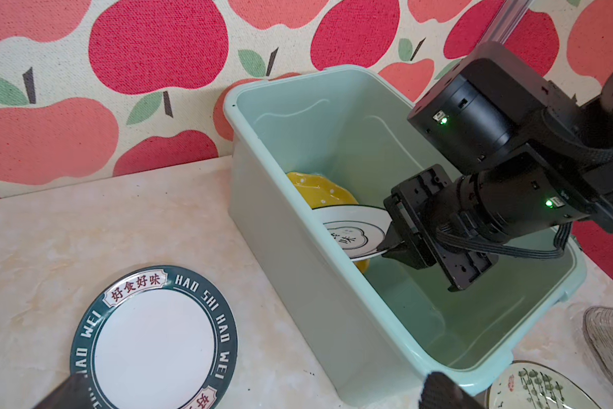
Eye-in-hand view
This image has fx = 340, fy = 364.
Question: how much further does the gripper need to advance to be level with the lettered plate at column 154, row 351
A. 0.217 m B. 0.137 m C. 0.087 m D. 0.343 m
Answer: A.

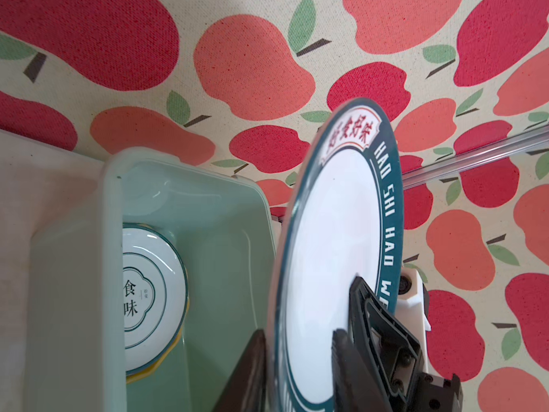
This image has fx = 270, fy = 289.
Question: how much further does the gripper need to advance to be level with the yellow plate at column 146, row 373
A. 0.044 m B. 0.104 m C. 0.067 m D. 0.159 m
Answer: D.

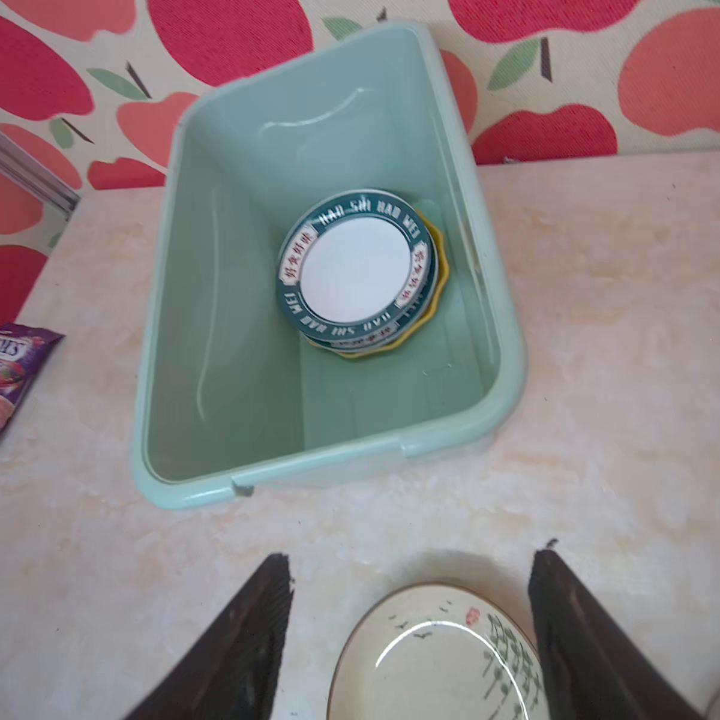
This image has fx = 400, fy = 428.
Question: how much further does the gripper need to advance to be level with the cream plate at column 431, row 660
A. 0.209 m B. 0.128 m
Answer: B.

